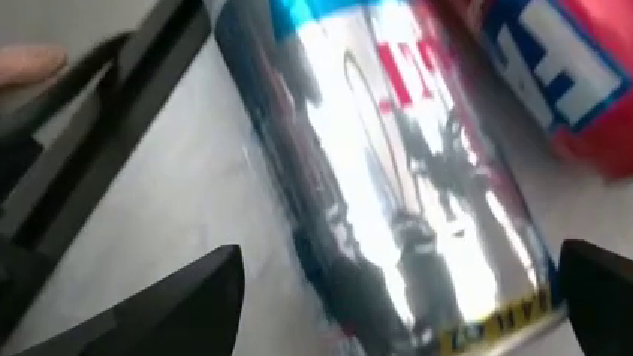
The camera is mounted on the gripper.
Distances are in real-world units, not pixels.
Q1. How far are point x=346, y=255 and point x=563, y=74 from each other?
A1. About 0.064 m.

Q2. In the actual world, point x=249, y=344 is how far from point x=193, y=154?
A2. That's roughly 0.055 m.

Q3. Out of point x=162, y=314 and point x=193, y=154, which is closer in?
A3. Point x=162, y=314 is in front.

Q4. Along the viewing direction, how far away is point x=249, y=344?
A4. Its depth is about 0.127 m.

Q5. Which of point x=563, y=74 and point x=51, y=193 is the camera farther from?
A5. Farther: point x=51, y=193

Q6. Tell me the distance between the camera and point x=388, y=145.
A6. It's roughly 0.091 m from the lens.

